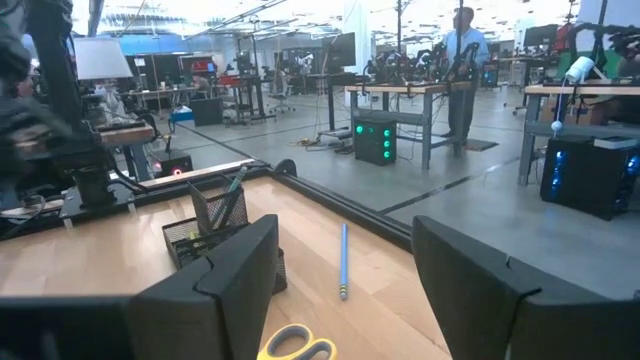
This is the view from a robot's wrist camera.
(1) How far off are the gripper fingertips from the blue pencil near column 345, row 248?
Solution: 14.5 inches
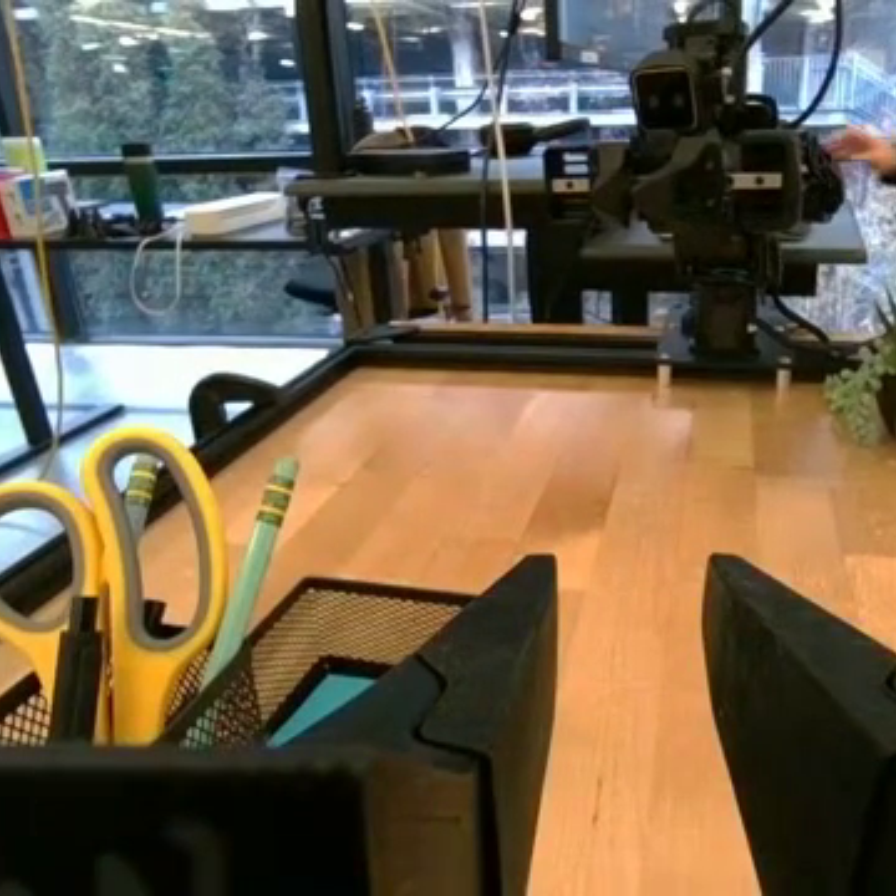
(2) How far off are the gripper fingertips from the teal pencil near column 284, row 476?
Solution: 6.6 inches
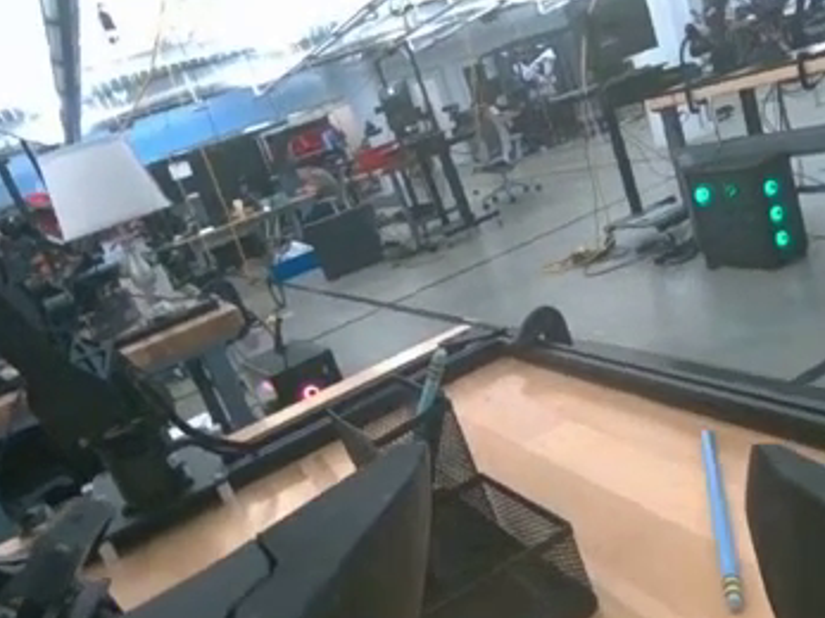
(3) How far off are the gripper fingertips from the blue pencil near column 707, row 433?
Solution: 16.8 inches
